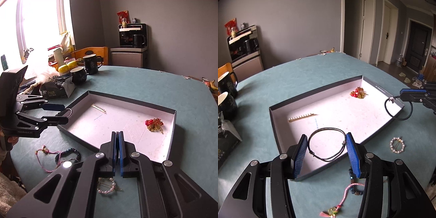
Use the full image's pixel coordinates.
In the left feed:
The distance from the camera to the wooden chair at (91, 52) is 85.2 cm.
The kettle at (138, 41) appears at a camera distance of 106.2 cm.
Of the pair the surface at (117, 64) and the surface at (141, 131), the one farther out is the surface at (117, 64).
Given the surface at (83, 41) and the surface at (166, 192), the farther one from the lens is the surface at (83, 41).
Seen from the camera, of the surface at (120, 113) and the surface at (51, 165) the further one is the surface at (120, 113).
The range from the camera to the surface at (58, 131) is 28.1 cm.
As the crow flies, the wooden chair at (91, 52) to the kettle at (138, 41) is 65.7 cm.
